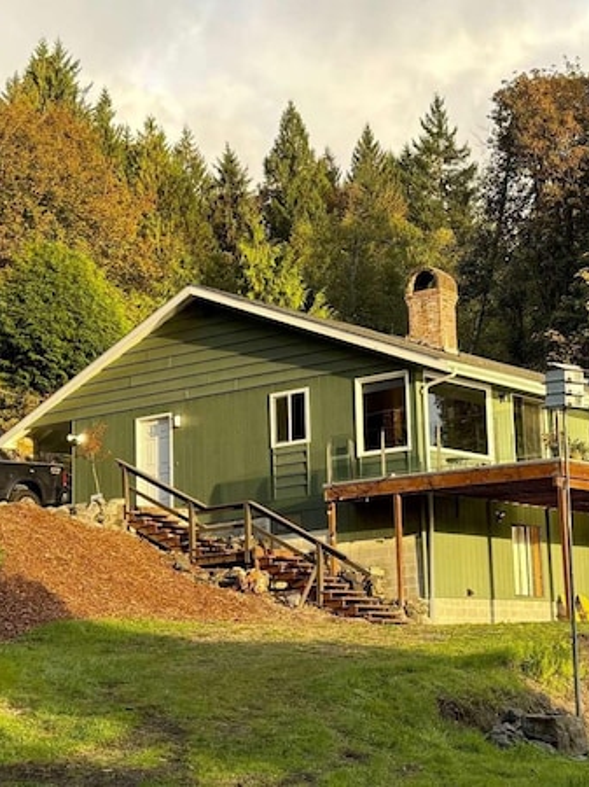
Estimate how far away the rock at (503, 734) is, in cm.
1328.9
